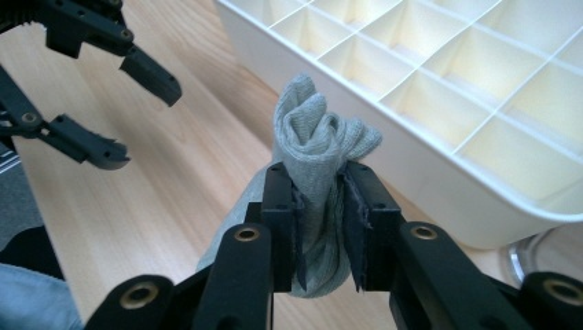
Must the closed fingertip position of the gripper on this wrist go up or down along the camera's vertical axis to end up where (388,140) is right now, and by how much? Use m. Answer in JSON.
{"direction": "up", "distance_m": 0.023}

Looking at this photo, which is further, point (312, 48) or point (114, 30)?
point (312, 48)

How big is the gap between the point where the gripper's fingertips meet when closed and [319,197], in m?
0.019

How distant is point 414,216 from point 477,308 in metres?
0.167

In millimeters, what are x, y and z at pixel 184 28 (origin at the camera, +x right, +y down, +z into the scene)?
(-120, -157, 338)

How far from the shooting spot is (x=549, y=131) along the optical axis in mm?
221

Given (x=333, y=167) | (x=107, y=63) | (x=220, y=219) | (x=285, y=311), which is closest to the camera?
(x=333, y=167)

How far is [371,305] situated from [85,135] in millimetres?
193

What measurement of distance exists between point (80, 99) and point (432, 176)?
1.082ft

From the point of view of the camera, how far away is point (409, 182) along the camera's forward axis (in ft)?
0.616

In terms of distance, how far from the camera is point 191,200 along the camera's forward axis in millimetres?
232

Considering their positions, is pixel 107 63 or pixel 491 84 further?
pixel 107 63

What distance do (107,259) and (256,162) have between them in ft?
0.426

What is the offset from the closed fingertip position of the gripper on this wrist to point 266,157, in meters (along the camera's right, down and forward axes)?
(-0.029, -0.015, 0.130)

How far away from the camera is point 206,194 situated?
0.233m

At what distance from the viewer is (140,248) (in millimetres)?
218

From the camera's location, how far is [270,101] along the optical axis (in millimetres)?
272

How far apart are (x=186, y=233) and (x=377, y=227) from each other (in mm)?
179

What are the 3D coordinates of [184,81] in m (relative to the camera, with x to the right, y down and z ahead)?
(-0.105, -0.084, 0.296)

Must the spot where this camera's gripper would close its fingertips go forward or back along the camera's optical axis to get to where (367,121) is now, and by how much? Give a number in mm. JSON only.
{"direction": "forward", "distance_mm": 63}

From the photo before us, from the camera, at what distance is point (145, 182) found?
245 millimetres

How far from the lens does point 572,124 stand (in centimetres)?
20.9

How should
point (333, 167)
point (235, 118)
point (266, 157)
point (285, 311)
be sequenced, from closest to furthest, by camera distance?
point (333, 167) < point (285, 311) < point (266, 157) < point (235, 118)

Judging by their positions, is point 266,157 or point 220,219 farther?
point 266,157

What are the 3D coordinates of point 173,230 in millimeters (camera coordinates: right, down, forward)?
(-87, 48, 222)

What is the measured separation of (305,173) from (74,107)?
1.004ft

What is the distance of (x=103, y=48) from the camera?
0.612 feet
